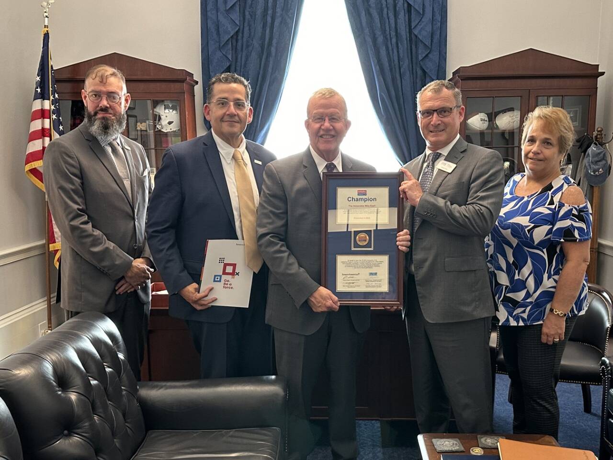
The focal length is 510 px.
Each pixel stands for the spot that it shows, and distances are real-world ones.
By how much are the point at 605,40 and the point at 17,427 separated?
4949mm

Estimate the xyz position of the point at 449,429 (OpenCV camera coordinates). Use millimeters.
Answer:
(705, 981, 2502)

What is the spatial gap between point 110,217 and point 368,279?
1.14m

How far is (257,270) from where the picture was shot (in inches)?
82.4

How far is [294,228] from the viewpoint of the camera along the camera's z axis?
200 centimetres

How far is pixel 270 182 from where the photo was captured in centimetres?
203

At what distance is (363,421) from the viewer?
8.82ft

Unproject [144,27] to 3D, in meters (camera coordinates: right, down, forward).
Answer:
(-1.41, -1.76, 4.43)

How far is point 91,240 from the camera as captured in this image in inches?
83.6

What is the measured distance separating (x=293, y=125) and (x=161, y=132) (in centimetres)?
120

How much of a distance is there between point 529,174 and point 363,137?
2670 mm

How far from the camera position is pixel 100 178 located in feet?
7.20

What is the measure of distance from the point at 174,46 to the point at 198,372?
302 centimetres

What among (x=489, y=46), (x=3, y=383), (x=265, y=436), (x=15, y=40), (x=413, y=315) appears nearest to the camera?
(x=3, y=383)

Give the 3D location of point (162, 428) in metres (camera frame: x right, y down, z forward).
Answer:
(-0.52, 0.72, 1.85)

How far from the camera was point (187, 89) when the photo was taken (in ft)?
13.6

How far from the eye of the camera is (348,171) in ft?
6.72

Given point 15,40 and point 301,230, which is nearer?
point 301,230

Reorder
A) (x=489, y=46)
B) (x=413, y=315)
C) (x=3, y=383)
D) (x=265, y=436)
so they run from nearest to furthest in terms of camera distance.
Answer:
(x=3, y=383)
(x=265, y=436)
(x=413, y=315)
(x=489, y=46)

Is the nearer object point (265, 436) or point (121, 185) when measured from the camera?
point (265, 436)

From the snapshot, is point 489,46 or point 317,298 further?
point 489,46

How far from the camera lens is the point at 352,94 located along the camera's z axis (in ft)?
15.2

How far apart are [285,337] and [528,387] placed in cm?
99
